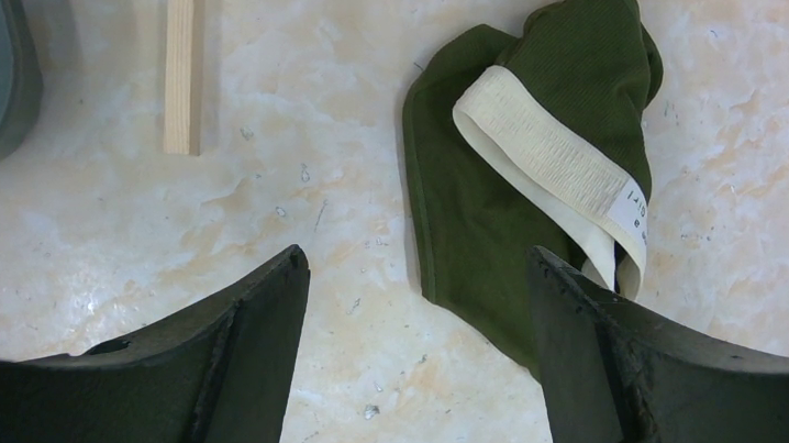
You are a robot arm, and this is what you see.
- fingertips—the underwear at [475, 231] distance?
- About 0.139 m.
